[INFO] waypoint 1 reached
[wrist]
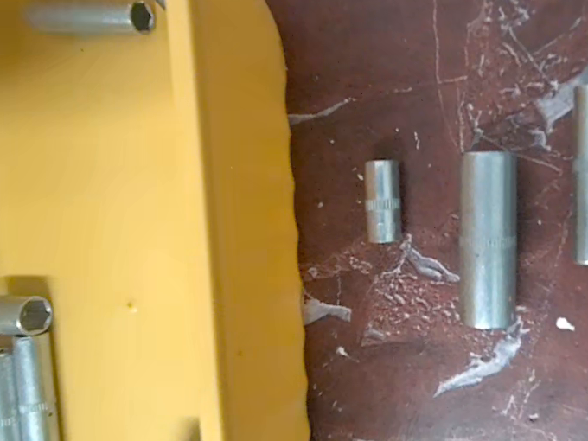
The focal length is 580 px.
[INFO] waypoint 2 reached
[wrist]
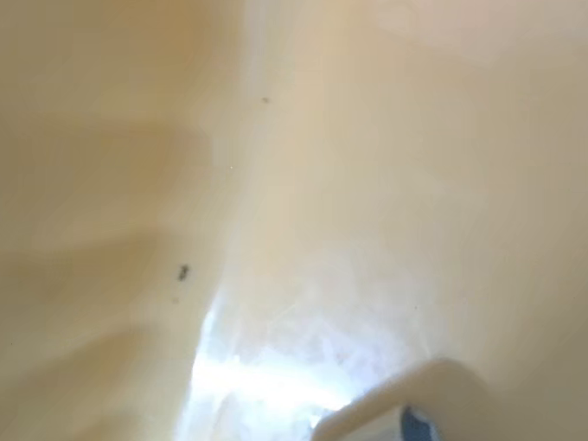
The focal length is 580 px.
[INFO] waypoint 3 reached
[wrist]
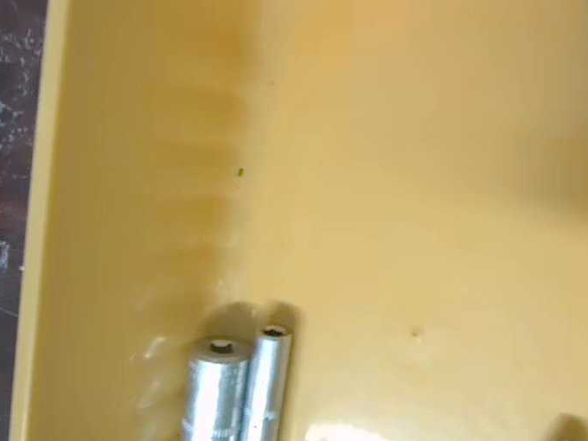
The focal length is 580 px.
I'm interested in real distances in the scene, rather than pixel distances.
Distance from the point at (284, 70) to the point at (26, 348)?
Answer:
4.0 in
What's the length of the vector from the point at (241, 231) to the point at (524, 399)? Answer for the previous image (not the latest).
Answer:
2.0 in
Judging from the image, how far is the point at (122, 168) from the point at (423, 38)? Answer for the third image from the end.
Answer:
4.7 in
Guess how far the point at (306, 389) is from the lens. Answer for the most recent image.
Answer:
7.9 in
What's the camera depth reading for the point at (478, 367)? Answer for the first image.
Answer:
7.0 in
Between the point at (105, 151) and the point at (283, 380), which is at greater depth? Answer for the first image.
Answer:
the point at (105, 151)
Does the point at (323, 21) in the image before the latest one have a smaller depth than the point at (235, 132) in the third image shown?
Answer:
yes
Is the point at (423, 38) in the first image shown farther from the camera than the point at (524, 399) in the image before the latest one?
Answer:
yes
